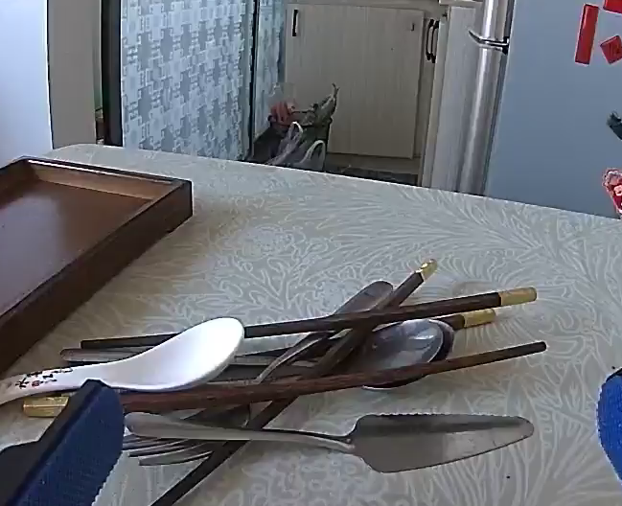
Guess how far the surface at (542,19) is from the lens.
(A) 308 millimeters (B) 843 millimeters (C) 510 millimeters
B
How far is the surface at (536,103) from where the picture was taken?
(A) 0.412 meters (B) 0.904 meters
B
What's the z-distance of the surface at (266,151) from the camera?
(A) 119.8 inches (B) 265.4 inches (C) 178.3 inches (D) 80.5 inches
D
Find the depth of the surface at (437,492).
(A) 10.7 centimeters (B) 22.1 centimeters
B
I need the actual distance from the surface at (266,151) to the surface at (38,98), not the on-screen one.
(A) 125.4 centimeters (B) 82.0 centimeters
A
